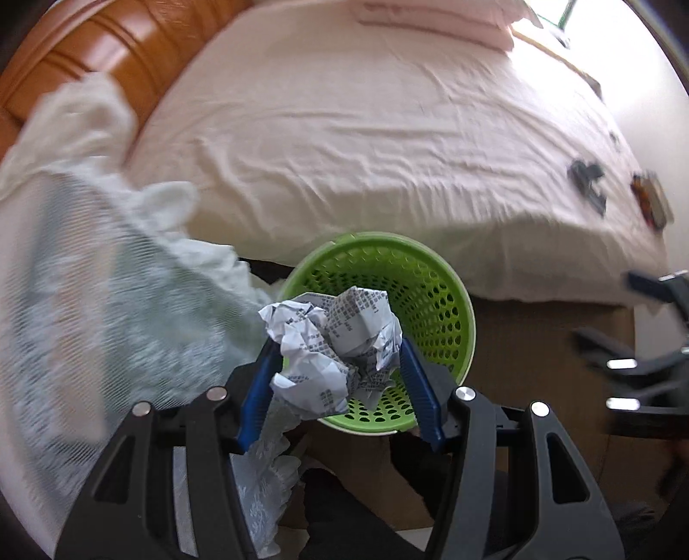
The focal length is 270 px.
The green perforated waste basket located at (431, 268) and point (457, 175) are 0.195 metres apart.
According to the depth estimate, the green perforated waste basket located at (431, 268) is 0.359 metres from the camera.
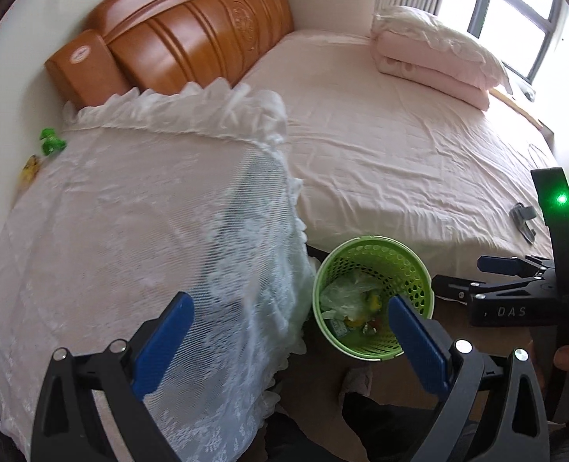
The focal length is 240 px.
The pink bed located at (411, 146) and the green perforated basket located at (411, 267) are 0.421 metres apart.
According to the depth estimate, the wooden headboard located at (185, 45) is 0.523 metres from the camera.
